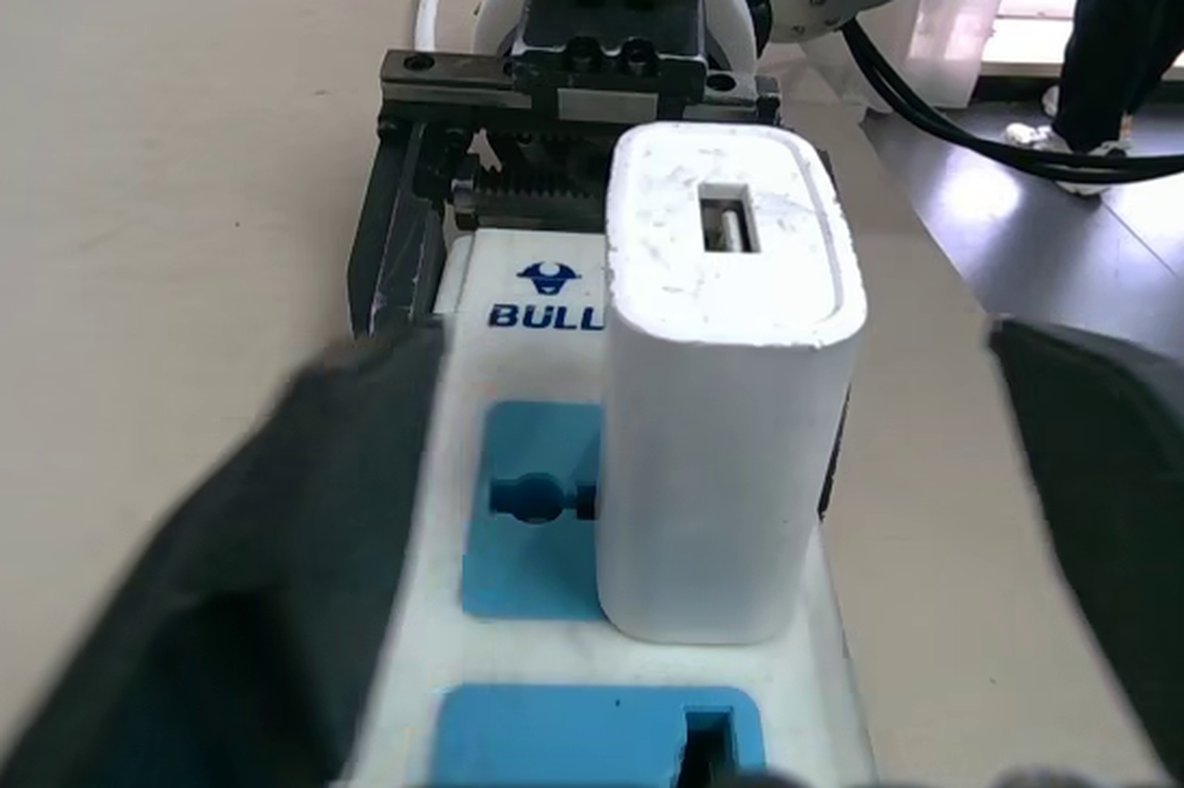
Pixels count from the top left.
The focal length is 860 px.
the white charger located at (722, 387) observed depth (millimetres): 81
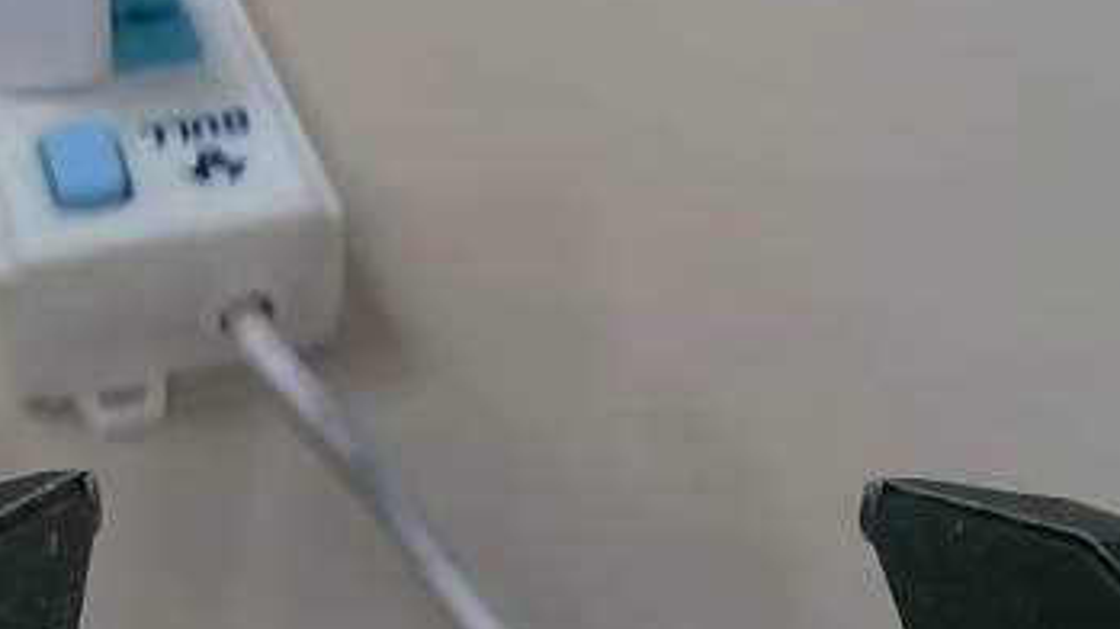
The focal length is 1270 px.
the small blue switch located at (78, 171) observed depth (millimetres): 212
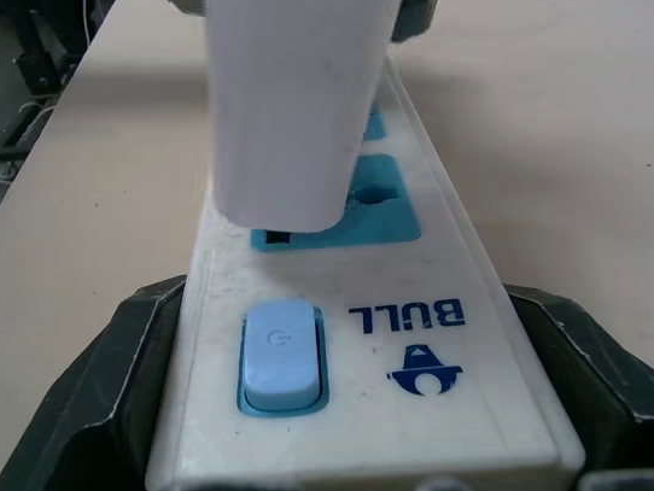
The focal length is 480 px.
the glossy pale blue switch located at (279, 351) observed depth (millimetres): 68
